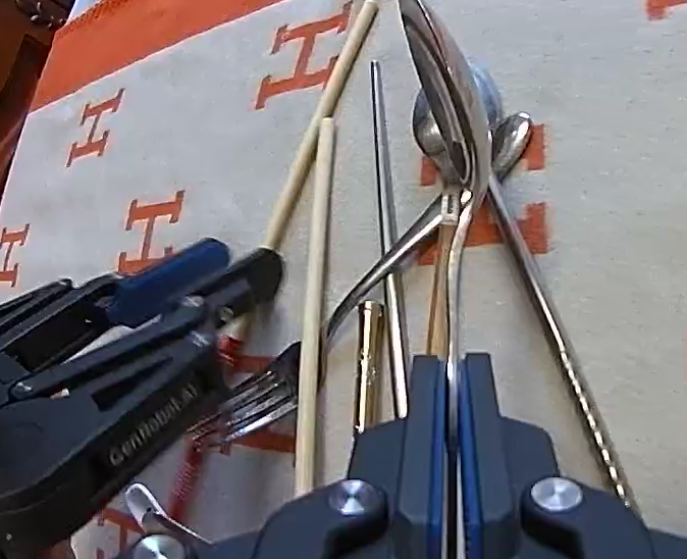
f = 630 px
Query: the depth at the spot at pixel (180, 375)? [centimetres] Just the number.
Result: 15.8
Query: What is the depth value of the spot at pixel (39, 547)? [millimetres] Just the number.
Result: 125
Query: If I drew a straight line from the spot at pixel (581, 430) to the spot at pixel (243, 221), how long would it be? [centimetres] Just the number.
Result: 15.9
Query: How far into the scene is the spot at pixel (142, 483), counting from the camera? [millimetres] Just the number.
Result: 259
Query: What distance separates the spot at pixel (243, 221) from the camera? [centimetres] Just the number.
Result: 25.8
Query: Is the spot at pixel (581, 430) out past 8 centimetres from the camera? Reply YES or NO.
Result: YES
